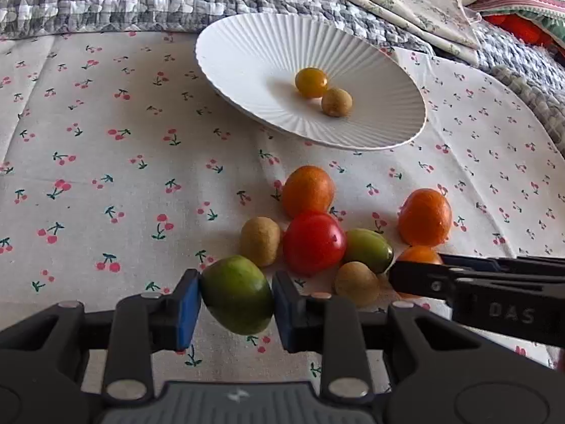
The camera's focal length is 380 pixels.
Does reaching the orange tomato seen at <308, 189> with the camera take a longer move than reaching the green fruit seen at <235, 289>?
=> yes
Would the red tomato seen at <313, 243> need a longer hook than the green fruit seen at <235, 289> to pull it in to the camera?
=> yes
